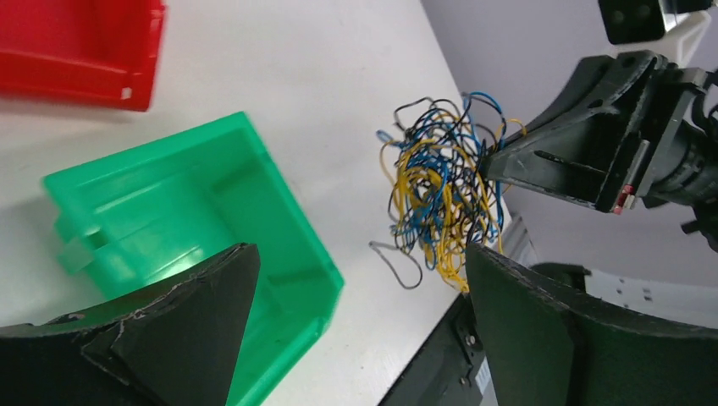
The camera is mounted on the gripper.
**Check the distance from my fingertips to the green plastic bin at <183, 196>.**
The green plastic bin at <183, 196> is 7.3 inches away.

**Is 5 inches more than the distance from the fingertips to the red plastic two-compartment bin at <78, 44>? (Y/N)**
N

